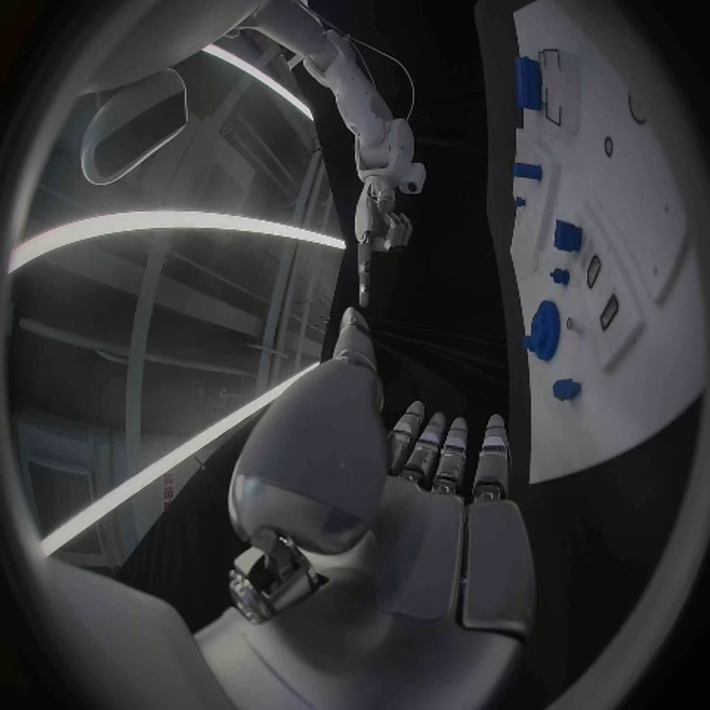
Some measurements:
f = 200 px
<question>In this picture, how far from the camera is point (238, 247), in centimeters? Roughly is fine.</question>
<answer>about 199 cm</answer>
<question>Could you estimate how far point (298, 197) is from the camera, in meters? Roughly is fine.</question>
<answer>about 2.47 m</answer>
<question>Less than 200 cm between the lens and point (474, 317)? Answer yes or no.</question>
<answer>yes</answer>
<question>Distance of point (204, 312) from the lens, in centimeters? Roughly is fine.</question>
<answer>about 167 cm</answer>
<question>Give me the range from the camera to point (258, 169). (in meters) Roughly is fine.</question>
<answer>about 1.96 m</answer>
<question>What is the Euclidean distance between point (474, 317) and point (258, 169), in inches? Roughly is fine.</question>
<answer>about 108 in</answer>
